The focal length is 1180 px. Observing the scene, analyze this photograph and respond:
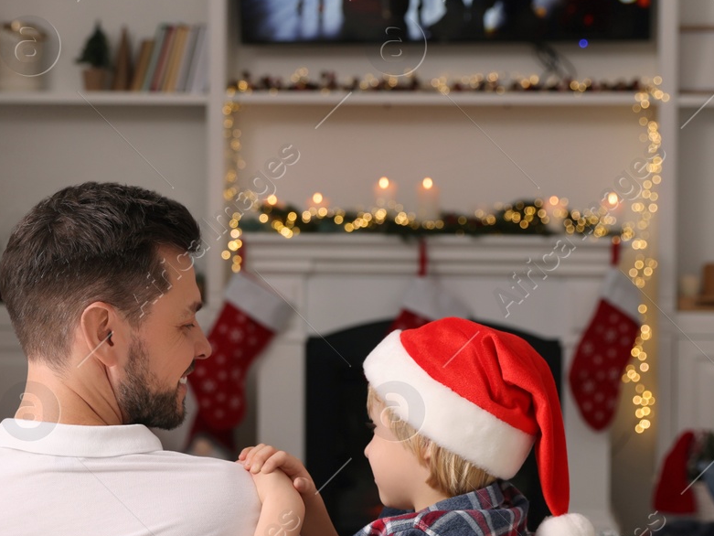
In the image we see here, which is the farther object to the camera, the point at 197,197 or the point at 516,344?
the point at 197,197

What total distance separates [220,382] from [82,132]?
1122 mm

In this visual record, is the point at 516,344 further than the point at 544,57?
No

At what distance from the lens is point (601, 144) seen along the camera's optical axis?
14.1ft

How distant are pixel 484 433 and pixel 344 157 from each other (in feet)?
10.2

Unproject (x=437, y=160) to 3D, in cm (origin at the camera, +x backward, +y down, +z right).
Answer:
(-430, -39, 28)

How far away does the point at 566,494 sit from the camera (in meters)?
1.25

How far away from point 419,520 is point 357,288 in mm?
2763

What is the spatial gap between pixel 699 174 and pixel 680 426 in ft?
2.89

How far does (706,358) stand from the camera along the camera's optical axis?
416cm

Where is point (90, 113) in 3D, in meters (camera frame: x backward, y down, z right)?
(-4.29, -0.57, -0.98)

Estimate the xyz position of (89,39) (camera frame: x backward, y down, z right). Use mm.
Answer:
(-4064, -801, -937)

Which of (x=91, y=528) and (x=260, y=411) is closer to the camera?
(x=91, y=528)

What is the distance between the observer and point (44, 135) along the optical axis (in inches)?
167

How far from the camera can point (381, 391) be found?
1.31 m

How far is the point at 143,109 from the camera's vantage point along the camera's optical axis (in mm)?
4264

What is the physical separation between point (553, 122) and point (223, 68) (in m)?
1.18

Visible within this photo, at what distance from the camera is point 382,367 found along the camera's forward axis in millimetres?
1331

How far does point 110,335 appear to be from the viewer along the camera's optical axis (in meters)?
1.27

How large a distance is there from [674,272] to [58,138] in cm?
221

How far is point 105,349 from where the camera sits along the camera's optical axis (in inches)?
49.7
